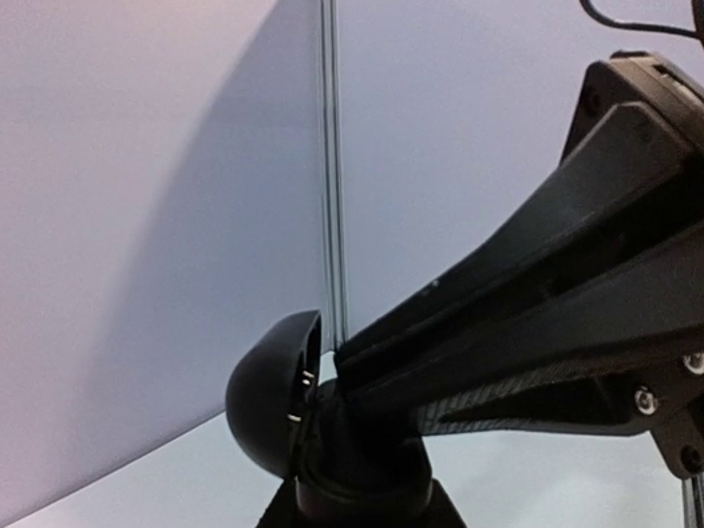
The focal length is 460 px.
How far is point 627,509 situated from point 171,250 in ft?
2.306

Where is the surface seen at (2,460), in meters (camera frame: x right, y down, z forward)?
(-0.426, 0.239, 0.407)

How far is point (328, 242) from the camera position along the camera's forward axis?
0.974 meters

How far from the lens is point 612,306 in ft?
0.197

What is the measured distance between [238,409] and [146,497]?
55.9 centimetres

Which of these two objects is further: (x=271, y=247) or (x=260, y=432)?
(x=271, y=247)

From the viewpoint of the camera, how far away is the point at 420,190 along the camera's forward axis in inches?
33.96

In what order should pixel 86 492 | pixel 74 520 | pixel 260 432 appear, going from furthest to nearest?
pixel 86 492
pixel 74 520
pixel 260 432

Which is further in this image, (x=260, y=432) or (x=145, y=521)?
(x=145, y=521)

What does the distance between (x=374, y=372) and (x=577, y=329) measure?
0.036 m

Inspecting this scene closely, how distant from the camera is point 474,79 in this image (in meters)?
0.761

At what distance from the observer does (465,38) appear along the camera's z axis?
29.58 inches

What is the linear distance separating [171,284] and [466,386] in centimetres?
63.7

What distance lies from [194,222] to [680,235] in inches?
26.58

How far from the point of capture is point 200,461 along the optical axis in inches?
22.98

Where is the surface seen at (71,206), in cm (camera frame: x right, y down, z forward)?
(-34.5, -7.0, 48.8)

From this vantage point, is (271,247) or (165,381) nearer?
(165,381)

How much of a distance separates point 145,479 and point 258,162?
21.44 inches

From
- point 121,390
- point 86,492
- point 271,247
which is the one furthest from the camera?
point 271,247

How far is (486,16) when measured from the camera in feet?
2.360

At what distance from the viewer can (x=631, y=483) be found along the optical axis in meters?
0.469

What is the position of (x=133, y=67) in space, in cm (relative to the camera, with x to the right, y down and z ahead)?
(-29.8, -26.6, 53.3)

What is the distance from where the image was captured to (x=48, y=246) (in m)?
0.465
